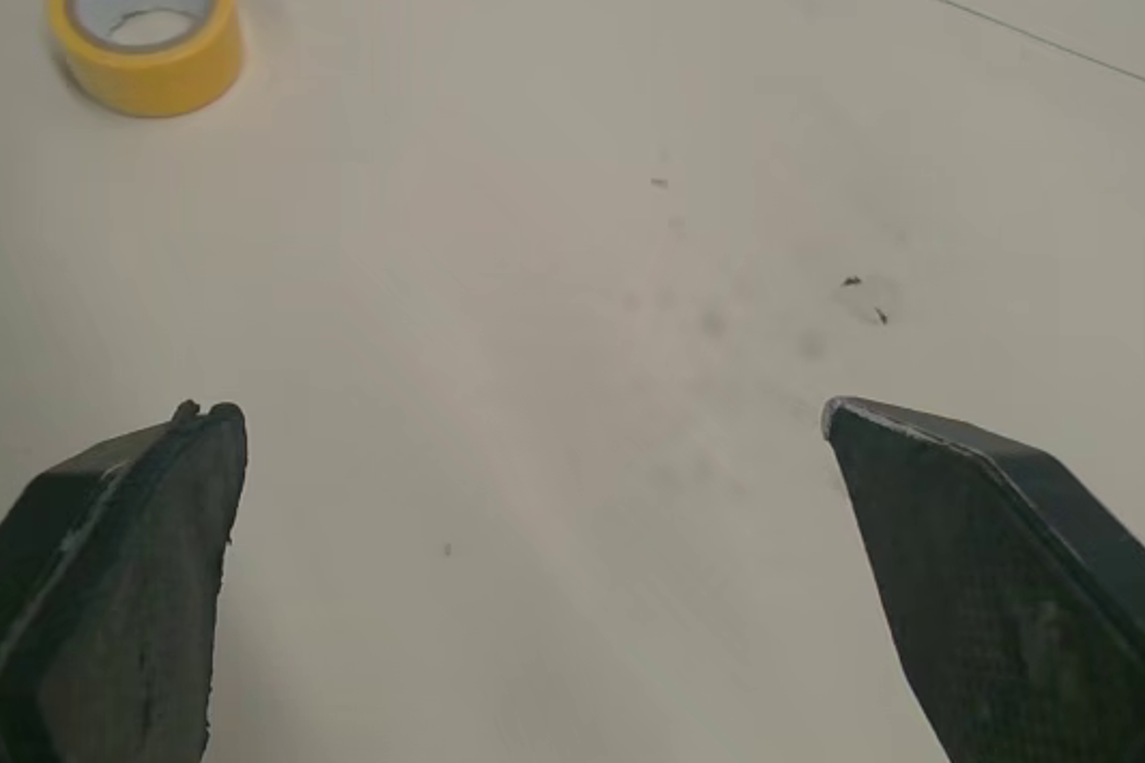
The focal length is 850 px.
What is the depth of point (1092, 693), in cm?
5.9
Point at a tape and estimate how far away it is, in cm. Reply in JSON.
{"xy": [142, 7], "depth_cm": 23.5}
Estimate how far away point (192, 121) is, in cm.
22.1
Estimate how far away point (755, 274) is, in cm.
22.1
